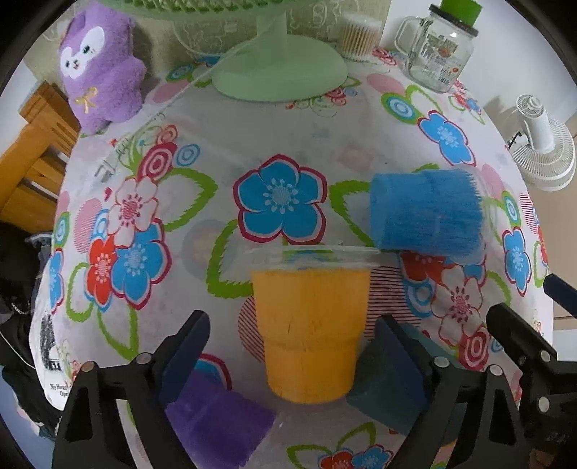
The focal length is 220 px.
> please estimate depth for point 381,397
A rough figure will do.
about 4 in
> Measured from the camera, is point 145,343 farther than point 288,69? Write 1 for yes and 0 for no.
0
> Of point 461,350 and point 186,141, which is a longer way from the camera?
point 186,141
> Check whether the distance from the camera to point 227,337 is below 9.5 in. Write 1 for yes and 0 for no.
1
